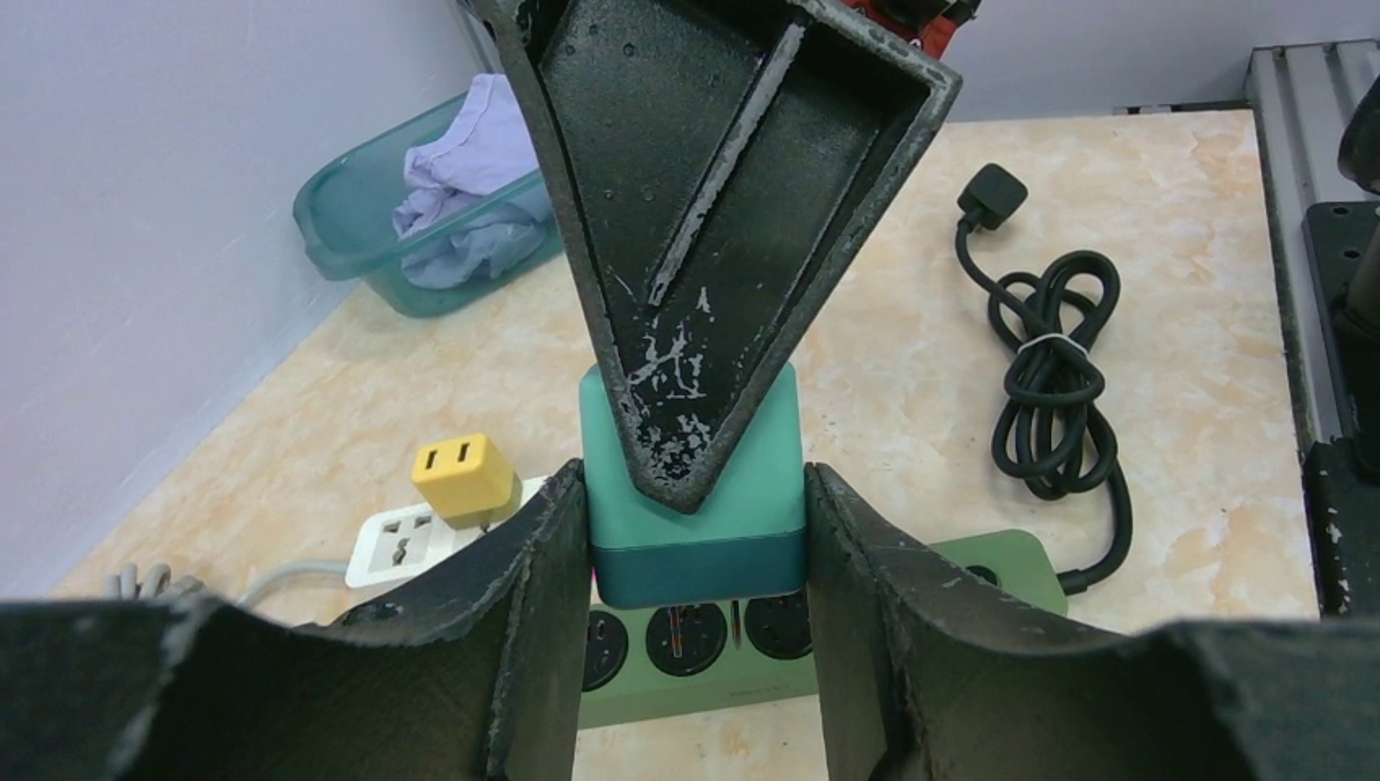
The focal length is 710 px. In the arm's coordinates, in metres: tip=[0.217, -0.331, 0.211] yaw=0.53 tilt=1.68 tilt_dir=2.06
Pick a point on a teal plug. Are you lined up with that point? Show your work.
Teal plug: at (716, 554)
Where the gripper would land, going straight down: (701, 481)
Error right in the picture ≈ 0.004 m
Error up in the picture ≈ -0.022 m
Picture right, in the arm's axes = (cos(yaw), sin(yaw)) = (cos(0.53), sin(0.53)) = (0.863, 0.506)
Picture up, in the arm's axes = (-sin(yaw), cos(yaw)) = (-0.506, 0.863)
Move = error right · picture right + error up · picture up = 0.004 · (0.863, 0.506) + (-0.022) · (-0.506, 0.863) = (0.015, -0.017) m
Target = tip + move = (0.217, -0.331) + (0.015, -0.017) = (0.232, -0.348) m
Length of the move = √(0.015² + (-0.017)²) = 0.023 m
Lined up (within 0.02 m)? 0.023 ≥ 0.02, so no
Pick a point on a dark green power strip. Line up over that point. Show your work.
Dark green power strip: at (744, 679)
Where the gripper would land, going straight down: (701, 481)
Error right in the picture ≈ -0.031 m (measured in the arm's xy plane; from this camera angle, the point appears right of the landing spot)
Error up in the picture ≈ 0.033 m (measured in the arm's xy plane; from this camera angle, the point appears below the landing spot)
Picture right, in the arm's axes = (cos(yaw), sin(yaw)) = (cos(0.53), sin(0.53)) = (0.863, 0.506)
Picture up, in the arm's axes = (-sin(yaw), cos(yaw)) = (-0.506, 0.863)
Move = error right · picture right + error up · picture up = -0.031 · (0.863, 0.506) + 0.033 · (-0.506, 0.863) = (-0.043, 0.013) m
Target = tip + move = (0.217, -0.331) + (-0.043, 0.013) = (0.174, -0.318) m
Length of the move = √((-0.043)² + 0.013²) = 0.045 m
Lined up before moving (within 0.02 m)? 0.045 ≥ 0.02, so no
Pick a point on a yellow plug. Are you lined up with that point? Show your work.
Yellow plug: at (467, 480)
Where the gripper would land, going straight down: (701, 481)
Error right in the picture ≈ -0.156 m
Error up in the picture ≈ 0.129 m
Picture right, in the arm's axes = (cos(yaw), sin(yaw)) = (cos(0.53), sin(0.53)) = (0.863, 0.506)
Picture up, in the arm's axes = (-sin(yaw), cos(yaw)) = (-0.506, 0.863)
Move = error right · picture right + error up · picture up = -0.156 · (0.863, 0.506) + 0.129 · (-0.506, 0.863) = (-0.200, 0.032) m
Target = tip + move = (0.217, -0.331) + (-0.200, 0.032) = (0.017, -0.299) m
Length of the move = √((-0.200)² + 0.032²) = 0.203 m
Lined up (within 0.02 m)? 0.203 ≥ 0.02, so no
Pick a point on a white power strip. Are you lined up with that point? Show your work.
White power strip: at (409, 541)
Where the gripper would land, going straight down: (701, 481)
Error right in the picture ≈ -0.212 m
Error up in the picture ≈ 0.127 m (measured in the arm's xy plane; from this camera angle, the point appears below the landing spot)
Picture right, in the arm's axes = (cos(yaw), sin(yaw)) = (cos(0.53), sin(0.53)) = (0.863, 0.506)
Picture up, in the arm's axes = (-sin(yaw), cos(yaw)) = (-0.506, 0.863)
Move = error right · picture right + error up · picture up = -0.212 · (0.863, 0.506) + 0.127 · (-0.506, 0.863) = (-0.247, 0.002) m
Target = tip + move = (0.217, -0.331) + (-0.247, 0.002) = (-0.030, -0.329) m
Length of the move = √((-0.247)² + 0.002²) = 0.247 m
Lined up (within 0.02 m)? 0.247 ≥ 0.02, so no
